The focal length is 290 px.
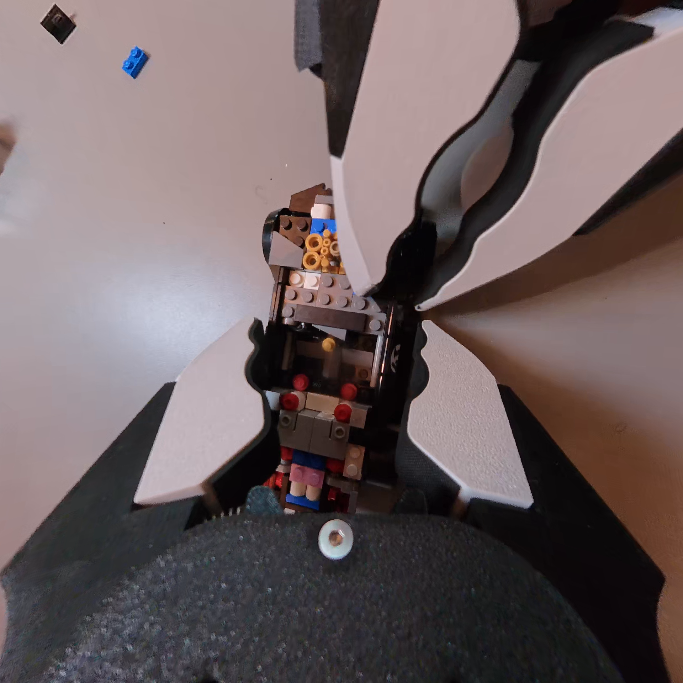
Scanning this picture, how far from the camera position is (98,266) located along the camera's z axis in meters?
0.182

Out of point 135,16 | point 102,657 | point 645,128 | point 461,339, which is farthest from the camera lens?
point 135,16

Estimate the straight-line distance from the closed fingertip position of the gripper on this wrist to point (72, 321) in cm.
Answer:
17.7

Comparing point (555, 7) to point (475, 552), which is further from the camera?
point (555, 7)

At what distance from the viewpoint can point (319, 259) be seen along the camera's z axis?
4.95 inches

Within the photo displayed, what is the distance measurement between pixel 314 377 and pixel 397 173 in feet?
0.319

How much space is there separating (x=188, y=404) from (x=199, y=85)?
0.199 metres

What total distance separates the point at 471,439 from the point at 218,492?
0.198 feet

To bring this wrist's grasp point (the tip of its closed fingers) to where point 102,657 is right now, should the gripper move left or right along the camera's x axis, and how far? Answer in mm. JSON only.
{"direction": "left", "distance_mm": 30}

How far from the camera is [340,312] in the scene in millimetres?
125

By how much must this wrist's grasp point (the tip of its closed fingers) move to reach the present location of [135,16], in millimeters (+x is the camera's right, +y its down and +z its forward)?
(-129, -196, 38)

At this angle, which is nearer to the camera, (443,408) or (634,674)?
(634,674)

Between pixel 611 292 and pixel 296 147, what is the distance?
0.173 m

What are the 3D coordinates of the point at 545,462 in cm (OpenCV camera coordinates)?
(4.7, 2.8, 6.6)

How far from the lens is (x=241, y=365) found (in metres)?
0.094

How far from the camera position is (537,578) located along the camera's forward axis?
0.148 feet

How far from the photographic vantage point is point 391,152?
0.069 m

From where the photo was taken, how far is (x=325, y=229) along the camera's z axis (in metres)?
0.127

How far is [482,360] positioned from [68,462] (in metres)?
0.254

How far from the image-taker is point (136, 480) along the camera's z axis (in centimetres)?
6.1

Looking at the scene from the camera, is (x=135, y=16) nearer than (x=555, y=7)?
No

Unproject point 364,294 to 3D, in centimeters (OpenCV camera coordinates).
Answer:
(0.9, -1.9, 11.5)

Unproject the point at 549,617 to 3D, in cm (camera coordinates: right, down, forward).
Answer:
(3.0, 4.0, 4.1)

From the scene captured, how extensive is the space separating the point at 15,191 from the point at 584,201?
0.317 metres

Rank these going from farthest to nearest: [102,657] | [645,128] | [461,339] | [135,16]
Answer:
[135,16] → [461,339] → [645,128] → [102,657]

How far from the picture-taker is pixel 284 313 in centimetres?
13.0

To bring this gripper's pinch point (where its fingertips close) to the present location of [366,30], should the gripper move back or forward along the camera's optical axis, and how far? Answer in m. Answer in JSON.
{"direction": "back", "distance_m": 0.090}
